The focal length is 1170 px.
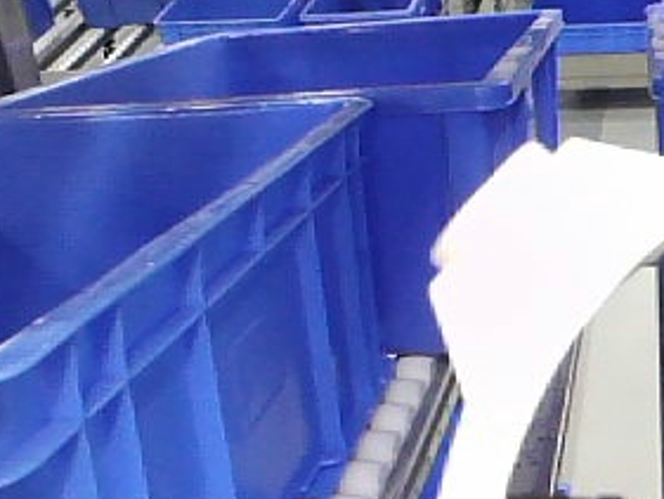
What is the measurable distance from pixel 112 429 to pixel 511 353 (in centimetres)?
24.3

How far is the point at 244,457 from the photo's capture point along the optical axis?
464mm

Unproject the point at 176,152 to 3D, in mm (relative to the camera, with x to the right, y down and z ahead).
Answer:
(-88, -55, 679)

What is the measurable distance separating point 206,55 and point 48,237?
312mm

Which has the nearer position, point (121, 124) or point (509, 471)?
point (509, 471)

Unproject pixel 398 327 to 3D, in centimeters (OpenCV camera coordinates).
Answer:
(4.1, 4.8, 72.1)

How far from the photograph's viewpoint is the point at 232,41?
0.984 meters

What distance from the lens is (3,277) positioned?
730 millimetres

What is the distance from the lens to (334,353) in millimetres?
593

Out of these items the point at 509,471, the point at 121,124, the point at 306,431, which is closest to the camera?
the point at 509,471

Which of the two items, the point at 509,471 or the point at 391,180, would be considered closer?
the point at 509,471

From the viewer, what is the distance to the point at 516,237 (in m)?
0.133

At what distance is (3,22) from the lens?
0.853m

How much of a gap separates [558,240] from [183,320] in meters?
0.274

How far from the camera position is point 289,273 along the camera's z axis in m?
0.519

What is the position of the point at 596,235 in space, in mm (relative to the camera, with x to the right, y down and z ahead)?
(29, -2, 126)

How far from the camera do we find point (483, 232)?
0.138 meters

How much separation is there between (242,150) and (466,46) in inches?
12.87

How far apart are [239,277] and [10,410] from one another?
0.152 meters

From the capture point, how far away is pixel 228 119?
66.3cm

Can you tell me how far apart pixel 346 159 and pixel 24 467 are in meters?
0.334

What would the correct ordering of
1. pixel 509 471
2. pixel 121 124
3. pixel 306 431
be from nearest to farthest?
pixel 509 471 → pixel 306 431 → pixel 121 124
